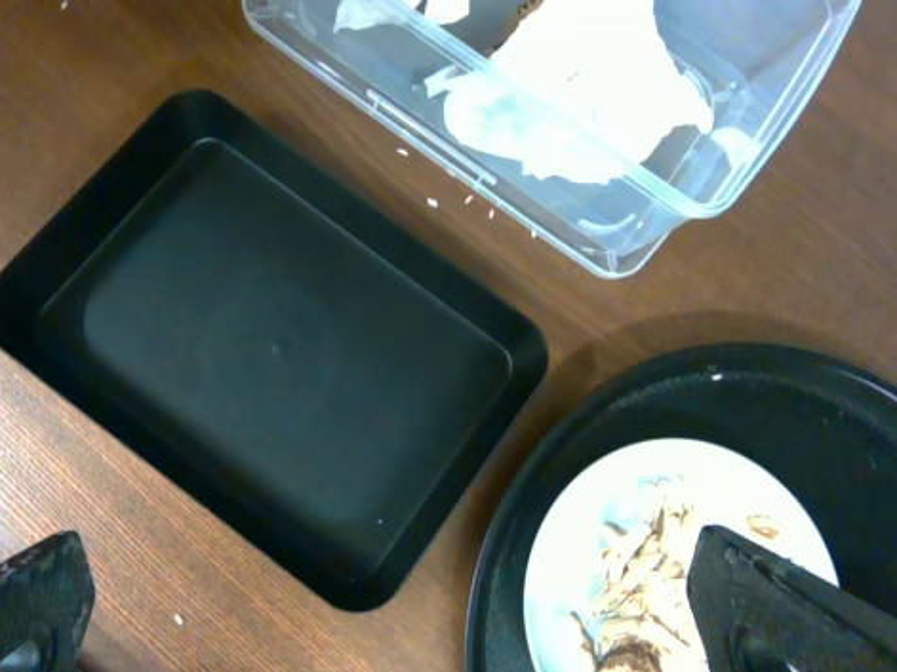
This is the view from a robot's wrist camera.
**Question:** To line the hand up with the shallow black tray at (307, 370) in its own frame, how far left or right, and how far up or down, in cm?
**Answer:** Move 5 cm to the left and 11 cm down.

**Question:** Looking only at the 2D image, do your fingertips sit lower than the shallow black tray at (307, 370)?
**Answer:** Yes.

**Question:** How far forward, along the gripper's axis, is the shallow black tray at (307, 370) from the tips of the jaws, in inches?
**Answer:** 10 in forward.

